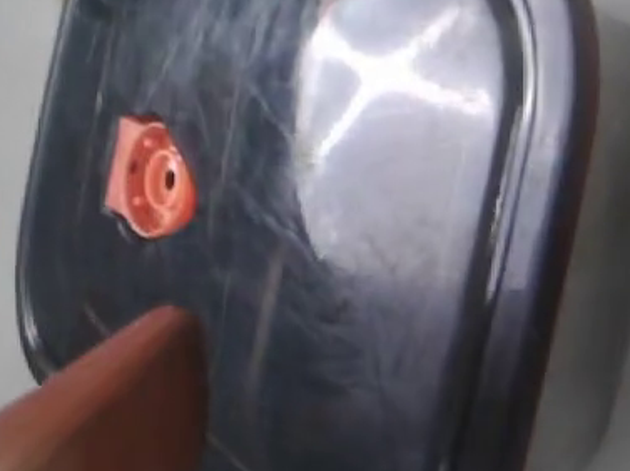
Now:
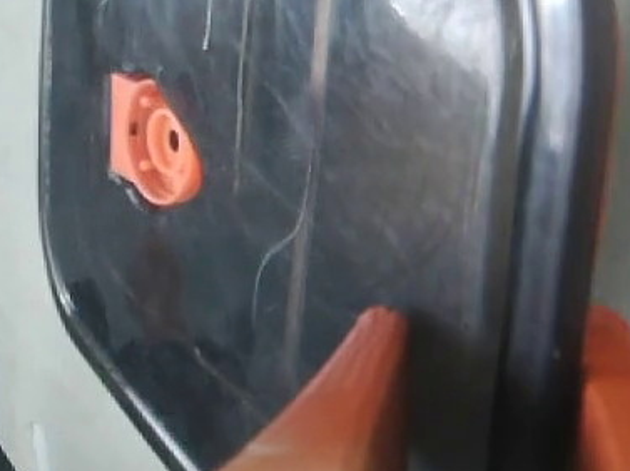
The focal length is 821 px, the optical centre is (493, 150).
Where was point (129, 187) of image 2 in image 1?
[120, 221]
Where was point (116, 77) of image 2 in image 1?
[124, 120]
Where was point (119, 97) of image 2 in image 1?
[124, 138]
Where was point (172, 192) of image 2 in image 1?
[161, 226]
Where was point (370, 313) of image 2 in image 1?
moved
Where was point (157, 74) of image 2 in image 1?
[168, 117]
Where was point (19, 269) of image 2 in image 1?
[2, 296]
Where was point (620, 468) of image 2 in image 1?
on the gripper
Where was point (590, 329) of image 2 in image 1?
on the gripper
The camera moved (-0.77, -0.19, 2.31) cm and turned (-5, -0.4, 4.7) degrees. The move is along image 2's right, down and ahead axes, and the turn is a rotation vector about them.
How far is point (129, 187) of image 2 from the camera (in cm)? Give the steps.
Same point in image 1: (120, 221)
Lens distortion: small
Corrected for the turn = (120, 221) rotated by (5, 0.4, -4.7) degrees = (133, 179)
Shift in y = 179 - 187 = -8 px, too small to triangulate
Estimated depth ~ 18.3 cm
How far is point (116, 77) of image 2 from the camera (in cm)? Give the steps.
Same point in image 1: (124, 120)
Lens distortion: small
Corrected for the turn = (124, 120) rotated by (5, 0.4, -4.7) degrees = (125, 78)
Shift in x = 125 - 116 = 9 px, too small to triangulate
Estimated depth ~ 18.4 cm
